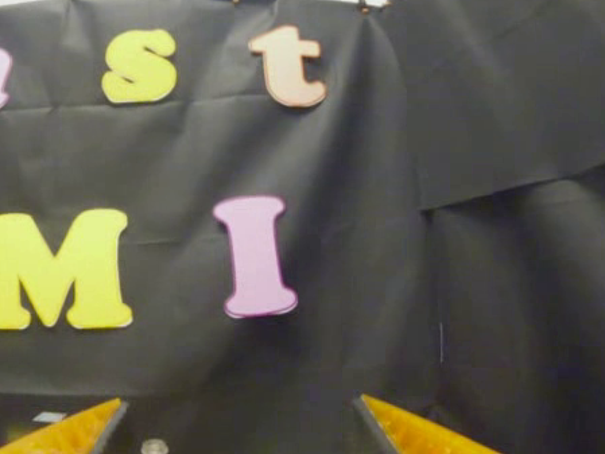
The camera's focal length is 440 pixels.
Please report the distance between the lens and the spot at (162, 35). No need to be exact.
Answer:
~44 in
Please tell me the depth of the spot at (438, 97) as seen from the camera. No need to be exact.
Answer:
~42 in
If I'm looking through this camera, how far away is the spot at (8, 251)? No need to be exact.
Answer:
~34 in
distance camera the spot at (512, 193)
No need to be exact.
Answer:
~34 in
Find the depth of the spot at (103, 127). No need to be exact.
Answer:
~40 in
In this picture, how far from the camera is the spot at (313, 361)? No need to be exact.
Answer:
~42 in
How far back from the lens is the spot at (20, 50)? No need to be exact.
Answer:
~38 in
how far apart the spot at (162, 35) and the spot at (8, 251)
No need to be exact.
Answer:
~32 in
